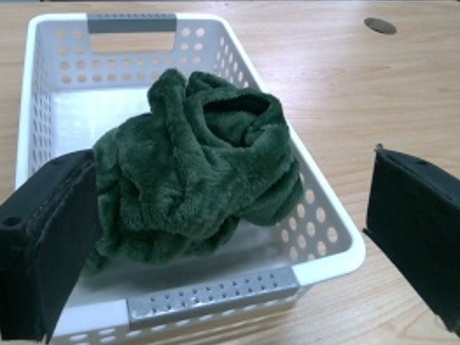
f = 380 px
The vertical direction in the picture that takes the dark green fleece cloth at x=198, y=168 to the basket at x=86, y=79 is up.
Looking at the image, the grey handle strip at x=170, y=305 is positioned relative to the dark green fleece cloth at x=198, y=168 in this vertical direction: down.
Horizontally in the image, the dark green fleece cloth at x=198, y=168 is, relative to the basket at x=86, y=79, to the right.
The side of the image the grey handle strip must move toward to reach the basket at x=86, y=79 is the left.
